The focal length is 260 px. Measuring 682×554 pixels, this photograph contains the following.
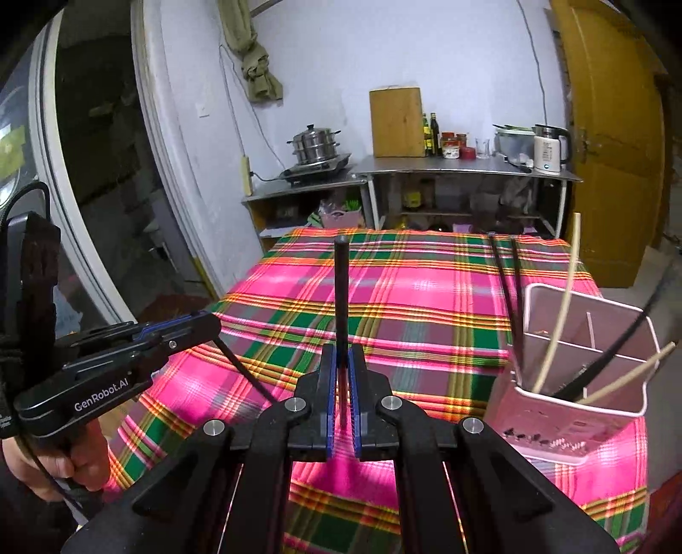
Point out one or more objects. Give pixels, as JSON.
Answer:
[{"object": "pink utensil holder", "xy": [584, 418]}]

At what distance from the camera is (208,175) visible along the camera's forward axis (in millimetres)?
1140

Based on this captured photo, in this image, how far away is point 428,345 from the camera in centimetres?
32.4

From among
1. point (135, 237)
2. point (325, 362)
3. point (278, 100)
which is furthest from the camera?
point (135, 237)

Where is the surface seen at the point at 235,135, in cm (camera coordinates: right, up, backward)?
(-58.3, 84.7, -122.2)

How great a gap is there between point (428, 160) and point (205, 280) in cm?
147.8

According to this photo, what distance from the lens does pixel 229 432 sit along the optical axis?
0.066 meters

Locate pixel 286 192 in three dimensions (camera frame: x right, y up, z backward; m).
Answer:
(-0.272, 0.489, -1.296)

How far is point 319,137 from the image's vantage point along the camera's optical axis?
1.236 m

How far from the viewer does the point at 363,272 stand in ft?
1.615

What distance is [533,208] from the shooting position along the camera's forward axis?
1.216 meters

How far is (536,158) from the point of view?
85.8cm

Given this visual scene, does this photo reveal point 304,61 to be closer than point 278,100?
Yes

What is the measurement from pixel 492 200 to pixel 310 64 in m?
1.401

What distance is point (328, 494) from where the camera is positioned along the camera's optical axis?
19.8 centimetres

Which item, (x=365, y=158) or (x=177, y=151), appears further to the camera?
(x=365, y=158)

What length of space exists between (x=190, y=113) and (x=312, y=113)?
0.787 meters

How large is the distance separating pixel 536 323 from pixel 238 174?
4.927 feet
